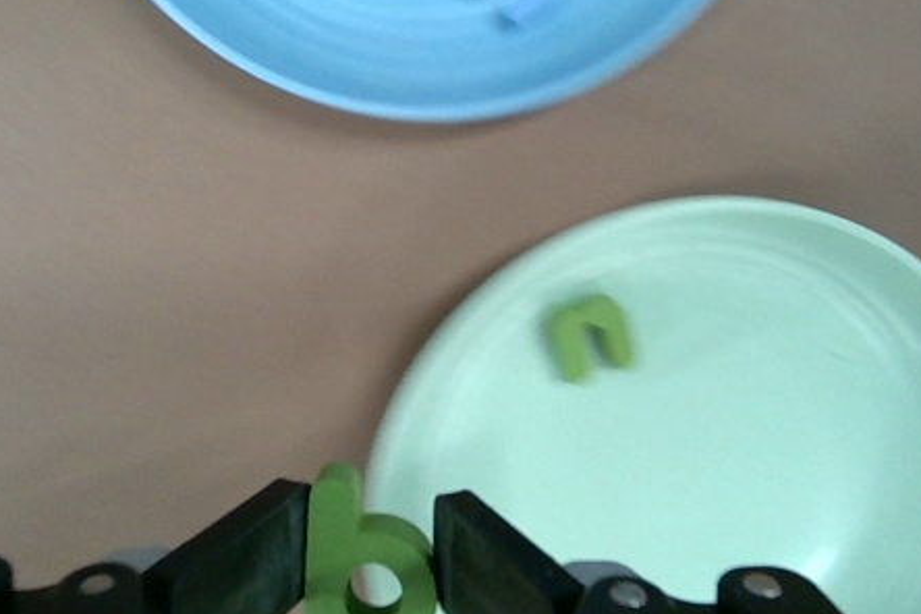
Only counting the approach direction, the pale green plate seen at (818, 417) is forward of the fingertip plane by 9.3 centimetres.
To grasp the pale green plate, the jaws have to slide right.
The lateral offset of the small green b-like letter seen at (347, 540) from the gripper fingertips is 0.3 centimetres left.
